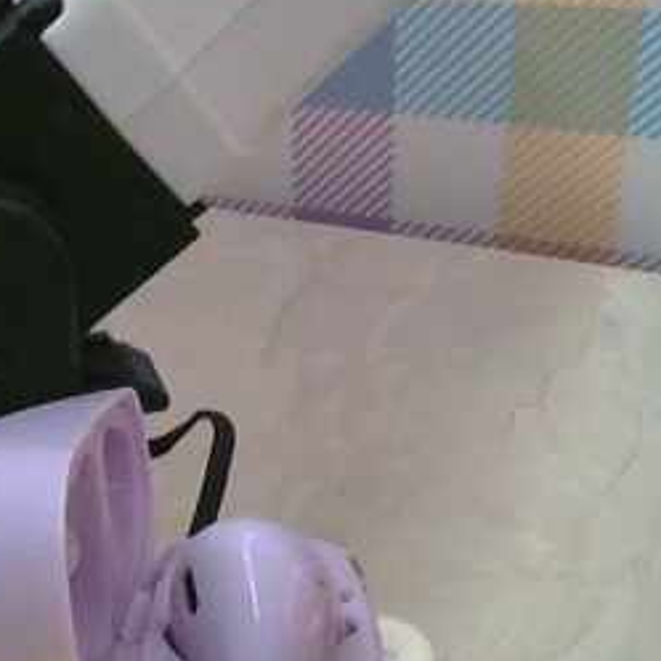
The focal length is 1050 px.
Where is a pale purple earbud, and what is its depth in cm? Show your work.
Location: (256, 627)
Edges: (171, 607), (335, 607)
Size in the image = 335 − 171 = 164 px
True size ≈ 1.2 cm
Depth = focal length × true size / size in the image = 1050 × 1.2 / 164 = 7.7 cm
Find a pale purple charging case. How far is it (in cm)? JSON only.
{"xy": [38, 582], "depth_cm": 6.9}
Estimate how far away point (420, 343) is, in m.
0.659
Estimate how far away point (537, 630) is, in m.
0.450
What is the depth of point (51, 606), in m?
0.069
